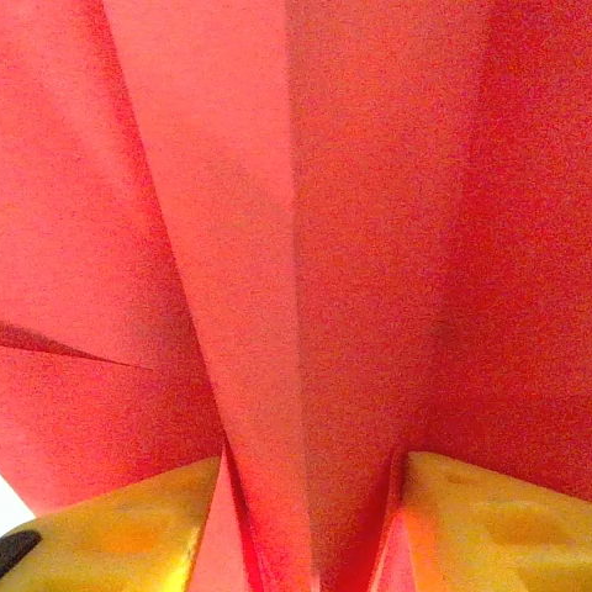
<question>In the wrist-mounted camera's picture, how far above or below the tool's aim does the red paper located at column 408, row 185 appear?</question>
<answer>up 0.058 m</answer>
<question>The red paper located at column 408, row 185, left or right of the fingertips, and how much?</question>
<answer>right 0.010 m</answer>
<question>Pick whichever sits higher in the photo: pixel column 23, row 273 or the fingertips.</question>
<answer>pixel column 23, row 273</answer>
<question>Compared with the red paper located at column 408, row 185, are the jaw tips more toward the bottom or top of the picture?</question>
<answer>bottom</answer>
